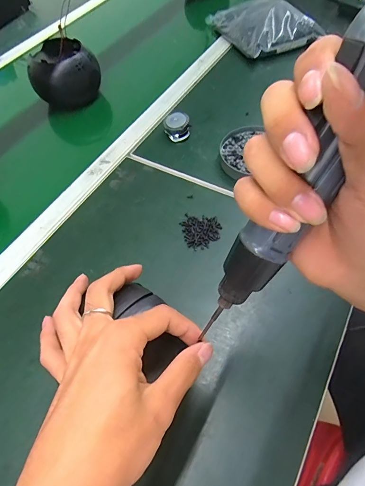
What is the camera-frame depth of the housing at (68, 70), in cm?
63.3
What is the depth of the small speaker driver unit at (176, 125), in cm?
56.3
